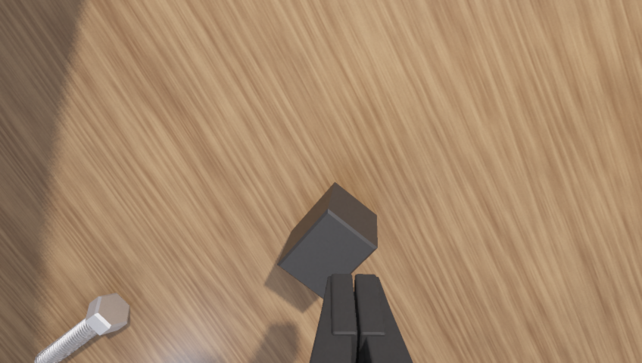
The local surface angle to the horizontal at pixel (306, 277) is 0 degrees.
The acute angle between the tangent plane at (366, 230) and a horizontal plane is 90 degrees.
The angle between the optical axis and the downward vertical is 21 degrees.
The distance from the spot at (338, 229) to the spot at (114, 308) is 19.2 cm.
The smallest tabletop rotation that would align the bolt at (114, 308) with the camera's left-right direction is 39 degrees.
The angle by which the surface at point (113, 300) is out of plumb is 0 degrees.
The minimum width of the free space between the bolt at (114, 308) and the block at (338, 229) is 14.5 cm.
